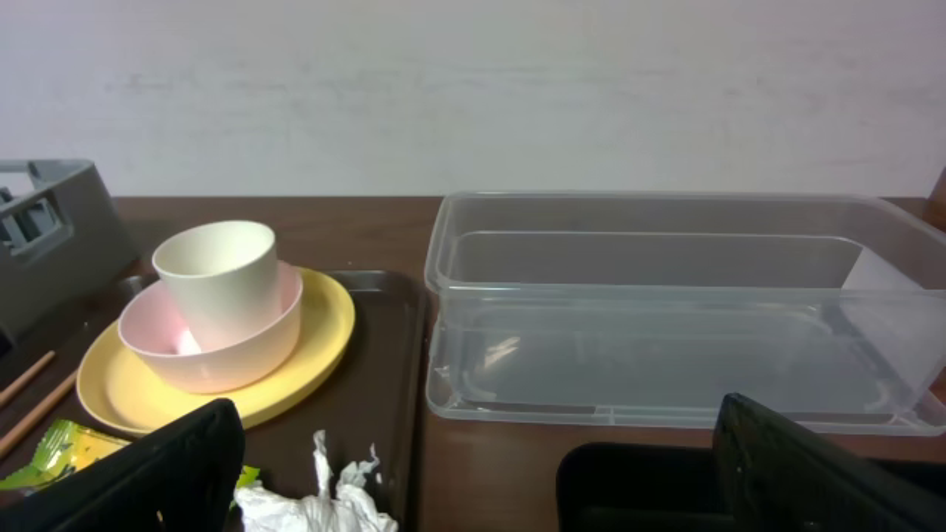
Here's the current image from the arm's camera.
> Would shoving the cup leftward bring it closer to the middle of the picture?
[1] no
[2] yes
[1]
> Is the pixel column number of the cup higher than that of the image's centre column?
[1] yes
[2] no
[2]
